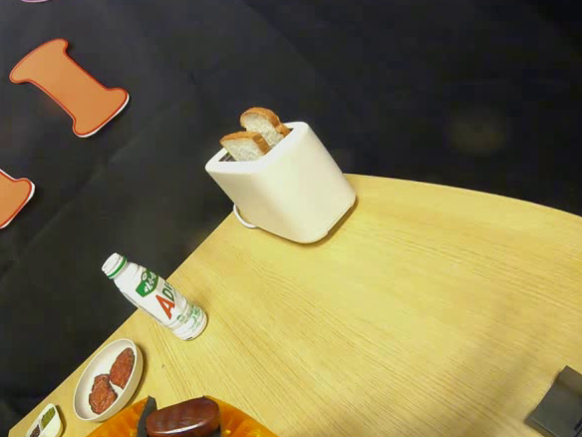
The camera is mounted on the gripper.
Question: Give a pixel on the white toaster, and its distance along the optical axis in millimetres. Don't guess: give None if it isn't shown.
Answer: (283,183), 437 mm

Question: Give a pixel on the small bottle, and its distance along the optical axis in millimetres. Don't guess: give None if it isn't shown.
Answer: (156,295), 441 mm

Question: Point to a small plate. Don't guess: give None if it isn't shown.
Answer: (108,379)

